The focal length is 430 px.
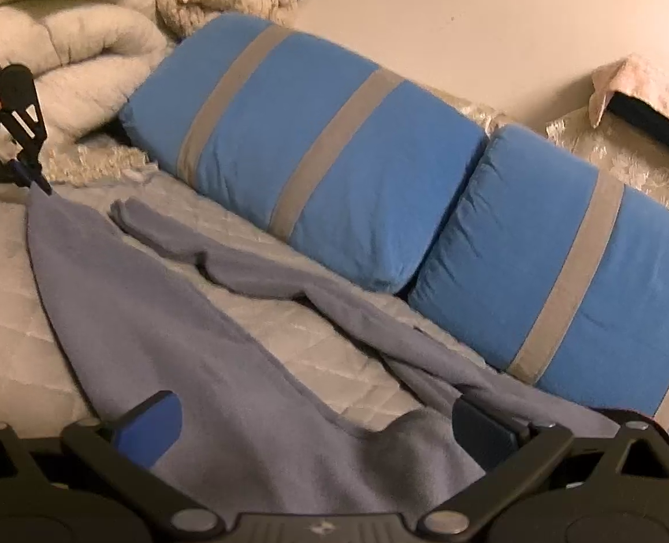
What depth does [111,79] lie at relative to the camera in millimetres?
605

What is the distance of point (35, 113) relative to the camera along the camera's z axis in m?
0.32

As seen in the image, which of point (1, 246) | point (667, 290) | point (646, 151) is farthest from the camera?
point (646, 151)

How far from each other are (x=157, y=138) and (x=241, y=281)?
0.41 m

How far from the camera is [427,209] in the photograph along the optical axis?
1.929ft

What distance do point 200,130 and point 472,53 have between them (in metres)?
0.64

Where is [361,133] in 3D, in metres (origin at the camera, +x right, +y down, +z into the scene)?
(0.040, -0.202, 0.606)

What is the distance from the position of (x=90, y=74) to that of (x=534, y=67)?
0.89 metres

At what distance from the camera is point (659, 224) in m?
0.48

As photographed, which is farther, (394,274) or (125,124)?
(125,124)

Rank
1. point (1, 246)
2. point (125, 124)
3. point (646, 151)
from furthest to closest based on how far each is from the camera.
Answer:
point (125, 124)
point (646, 151)
point (1, 246)

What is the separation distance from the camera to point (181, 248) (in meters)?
0.44

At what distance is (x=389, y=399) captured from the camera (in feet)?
1.20

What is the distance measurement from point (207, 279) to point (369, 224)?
0.25 meters

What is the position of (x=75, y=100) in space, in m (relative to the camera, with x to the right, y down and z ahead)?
(-0.414, -0.285, 0.563)

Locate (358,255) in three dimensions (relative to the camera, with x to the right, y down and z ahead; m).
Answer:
(0.033, -0.022, 0.586)

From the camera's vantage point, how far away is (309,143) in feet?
2.01

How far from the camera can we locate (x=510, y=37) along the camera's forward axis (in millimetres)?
818

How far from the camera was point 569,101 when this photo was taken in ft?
2.57

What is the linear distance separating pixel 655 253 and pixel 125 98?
87.1 cm

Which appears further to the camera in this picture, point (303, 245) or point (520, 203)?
point (303, 245)

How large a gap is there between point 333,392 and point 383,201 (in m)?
0.32

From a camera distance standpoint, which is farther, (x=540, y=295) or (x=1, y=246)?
(x=540, y=295)
